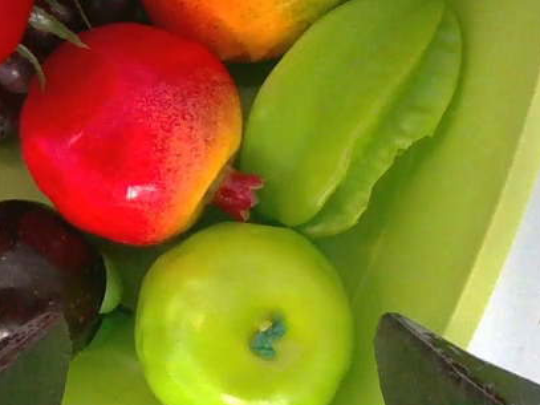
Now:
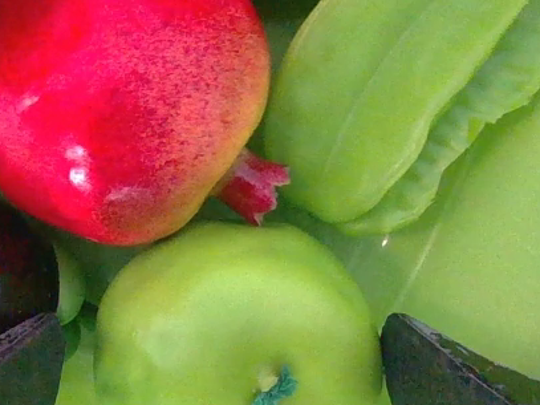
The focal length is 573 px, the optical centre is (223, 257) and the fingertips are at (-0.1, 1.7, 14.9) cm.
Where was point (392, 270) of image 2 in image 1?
[352, 265]
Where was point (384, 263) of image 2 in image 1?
[345, 260]
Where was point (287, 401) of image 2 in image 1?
[279, 341]
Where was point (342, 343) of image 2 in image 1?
[322, 302]
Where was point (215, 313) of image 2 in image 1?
[225, 275]
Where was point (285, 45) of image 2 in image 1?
[252, 100]
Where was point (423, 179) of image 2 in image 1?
[358, 192]
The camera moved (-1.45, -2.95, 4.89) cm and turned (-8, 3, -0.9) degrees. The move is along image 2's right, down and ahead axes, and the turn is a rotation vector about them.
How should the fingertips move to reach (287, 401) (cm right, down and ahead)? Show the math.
Same point in image 1: (279, 341)
Lens distortion: small
Corrected for the turn = (279, 341) rotated by (8, -3, 0.9) degrees = (248, 261)
Parallax in y = 261 − 401 = -140 px
Pixels from centre = 261 − 257 = 4 px
Depth = (focal length × move down − pixels from centre × move ahead) ÷ parallax = (573 × (-2.95) − 4 × 4.89) ÷ (-140) = (-1690.35 − 19.56) ÷ (-140) = -1709.91 ÷ (-140) = 12.2 cm
Right of the camera = (x − centre x) × depth ÷ focal length = (287 − 223) × 12.2 ÷ 573 = 1.4 cm
Down from the camera = (y − centre y) × depth ÷ focal length = (401 − 257) × 12.2 ÷ 573 = 3.1 cm
From the fingertips = (right, down, depth) − fingertips = (1.4, 3.1, 12.2) − (-0.1, 1.7, 14.9) = (1.5, 1.4, -2.7) cm
Would closing now pinch that exact spot? maybe
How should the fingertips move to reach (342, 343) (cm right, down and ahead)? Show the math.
Same point in image 1: (322, 302)
Lens distortion: small
Corrected for the turn = (322, 302) rotated by (8, -3, 0.9) degrees = (291, 223)
Parallax in y = 223 − 343 = -120 px
Pixels from centre = 223 − 257 = -34 px
Depth = (focal length × move down − pixels from centre × move ahead) ÷ parallax = (573 × (-2.95) − (-34) × 4.89) ÷ (-120) = (-1690.35 − (-166.26)) ÷ (-120) = -1524.09 ÷ (-120) = 12.7 cm
Right of the camera = (x − centre x) × depth ÷ focal length = (342 − 223) × 12.7 ÷ 573 = 2.6 cm
Down from the camera = (y − centre y) × depth ÷ focal length = (343 − 257) × 12.7 ÷ 573 = 1.9 cm
From the fingertips = (right, down, depth) − fingertips = (2.6, 1.9, 12.7) − (-0.1, 1.7, 14.9) = (2.7, 0.2, -2.2) cm
Would closing now pinch that exact spot? maybe
